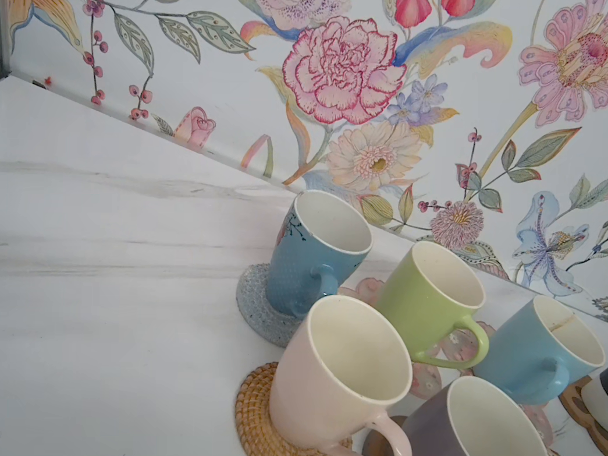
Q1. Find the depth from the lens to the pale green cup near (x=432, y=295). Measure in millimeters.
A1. 366

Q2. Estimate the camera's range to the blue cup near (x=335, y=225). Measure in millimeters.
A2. 387

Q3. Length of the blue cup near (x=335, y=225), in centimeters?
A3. 12.0

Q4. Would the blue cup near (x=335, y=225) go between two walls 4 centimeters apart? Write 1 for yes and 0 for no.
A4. 0

